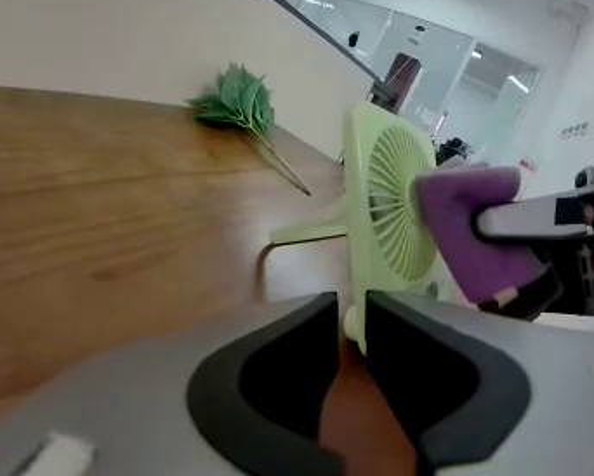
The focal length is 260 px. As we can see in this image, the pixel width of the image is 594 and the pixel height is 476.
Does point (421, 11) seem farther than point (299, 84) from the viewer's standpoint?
Yes

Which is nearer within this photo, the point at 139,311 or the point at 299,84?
the point at 139,311

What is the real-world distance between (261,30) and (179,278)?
0.488m

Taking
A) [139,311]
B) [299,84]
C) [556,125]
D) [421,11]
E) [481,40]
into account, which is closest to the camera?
[139,311]

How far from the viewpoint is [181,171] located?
262 mm

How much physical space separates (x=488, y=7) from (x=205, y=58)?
3597mm

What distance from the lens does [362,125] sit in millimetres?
142

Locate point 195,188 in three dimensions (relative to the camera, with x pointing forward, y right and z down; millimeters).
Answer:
(249, -98, -44)

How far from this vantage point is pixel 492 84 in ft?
7.743

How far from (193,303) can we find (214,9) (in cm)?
44.2

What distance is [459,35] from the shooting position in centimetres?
221.8

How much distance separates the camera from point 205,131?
37.6 centimetres

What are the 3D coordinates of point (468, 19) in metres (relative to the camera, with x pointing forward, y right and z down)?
(1.989, 2.011, -2.575)

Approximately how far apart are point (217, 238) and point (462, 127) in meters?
3.730

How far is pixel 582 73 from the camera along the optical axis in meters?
1.124

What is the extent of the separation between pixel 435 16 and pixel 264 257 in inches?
150.07

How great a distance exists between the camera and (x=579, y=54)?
4.045ft

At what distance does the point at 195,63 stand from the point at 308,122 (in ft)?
1.372

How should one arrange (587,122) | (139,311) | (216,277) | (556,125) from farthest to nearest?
(556,125) > (587,122) > (216,277) > (139,311)

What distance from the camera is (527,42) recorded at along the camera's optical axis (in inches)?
66.54

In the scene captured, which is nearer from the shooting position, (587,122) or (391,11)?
(587,122)

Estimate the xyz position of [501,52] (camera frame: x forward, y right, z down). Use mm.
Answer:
(2009, 2435, -2147)

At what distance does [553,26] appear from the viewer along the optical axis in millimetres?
1410
